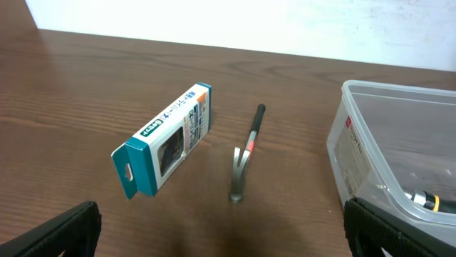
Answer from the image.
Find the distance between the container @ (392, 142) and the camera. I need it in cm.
about 33.4cm
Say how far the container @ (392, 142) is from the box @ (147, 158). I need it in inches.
about 13.2in
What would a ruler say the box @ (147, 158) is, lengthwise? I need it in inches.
about 5.6in
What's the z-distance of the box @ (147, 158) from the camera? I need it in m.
about 0.224m
